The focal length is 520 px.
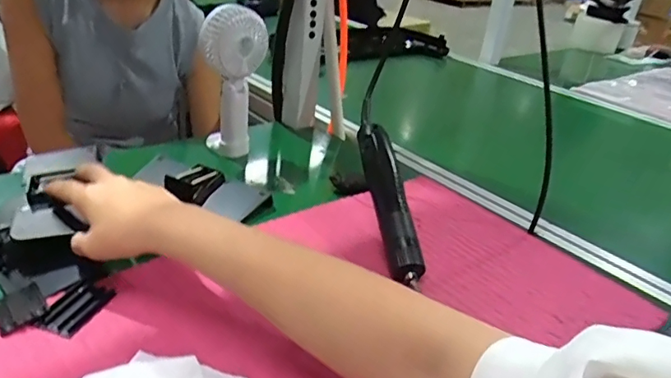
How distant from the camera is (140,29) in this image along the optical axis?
897mm

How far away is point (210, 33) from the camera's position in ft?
2.058

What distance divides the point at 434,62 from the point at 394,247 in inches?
42.37

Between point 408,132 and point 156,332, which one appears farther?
point 408,132

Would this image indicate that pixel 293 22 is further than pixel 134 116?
No

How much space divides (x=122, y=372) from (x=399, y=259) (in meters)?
0.253

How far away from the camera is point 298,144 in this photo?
0.839 m

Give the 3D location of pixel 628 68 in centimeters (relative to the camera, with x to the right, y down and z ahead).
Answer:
(86.3, -35.5, 153.9)

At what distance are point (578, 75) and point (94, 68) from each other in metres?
1.310

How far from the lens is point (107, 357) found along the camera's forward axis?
1.259 ft

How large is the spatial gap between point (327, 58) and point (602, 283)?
501 mm

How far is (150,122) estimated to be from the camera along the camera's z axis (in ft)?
3.333

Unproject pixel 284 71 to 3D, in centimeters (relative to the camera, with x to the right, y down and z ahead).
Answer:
(-7.9, -18.2, 81.3)

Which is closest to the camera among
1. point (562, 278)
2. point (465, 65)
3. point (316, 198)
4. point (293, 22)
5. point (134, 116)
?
point (562, 278)

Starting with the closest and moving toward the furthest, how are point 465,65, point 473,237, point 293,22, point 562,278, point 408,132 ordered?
point 562,278, point 473,237, point 293,22, point 465,65, point 408,132

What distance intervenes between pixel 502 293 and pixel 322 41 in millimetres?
475

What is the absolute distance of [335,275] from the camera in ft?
1.191

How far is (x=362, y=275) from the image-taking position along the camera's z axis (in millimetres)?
365

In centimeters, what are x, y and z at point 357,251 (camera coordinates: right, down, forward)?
(2.4, 6.7, 56.7)

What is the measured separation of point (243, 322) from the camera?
0.427 metres

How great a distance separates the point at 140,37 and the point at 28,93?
0.663ft

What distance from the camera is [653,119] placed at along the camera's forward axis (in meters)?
1.071

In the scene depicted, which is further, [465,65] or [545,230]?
[465,65]
